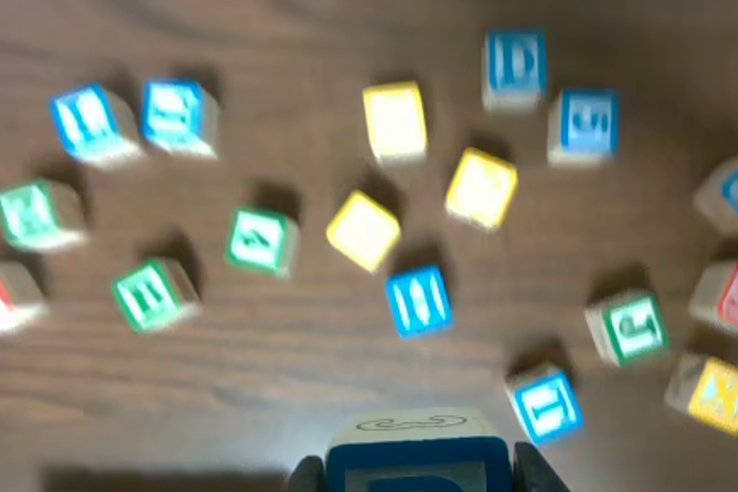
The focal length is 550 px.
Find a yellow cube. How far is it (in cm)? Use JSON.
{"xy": [363, 230], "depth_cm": 29.7}
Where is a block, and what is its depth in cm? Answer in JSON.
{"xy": [419, 469], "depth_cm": 8.4}
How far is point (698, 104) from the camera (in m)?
0.32
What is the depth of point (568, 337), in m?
0.33
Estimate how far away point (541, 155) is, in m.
0.32
